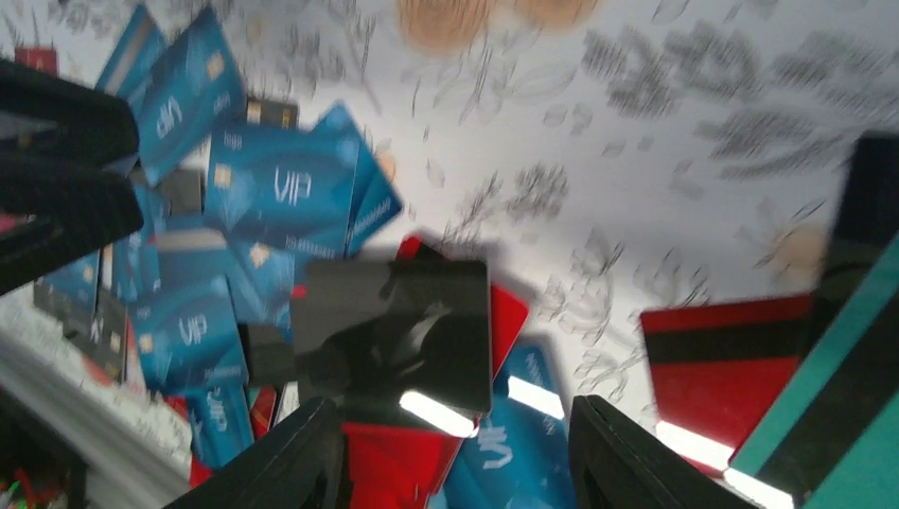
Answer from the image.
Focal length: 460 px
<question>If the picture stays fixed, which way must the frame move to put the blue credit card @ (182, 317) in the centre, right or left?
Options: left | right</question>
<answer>left</answer>
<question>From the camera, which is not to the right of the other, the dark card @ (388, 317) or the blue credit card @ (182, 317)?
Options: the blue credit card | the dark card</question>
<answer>the blue credit card</answer>
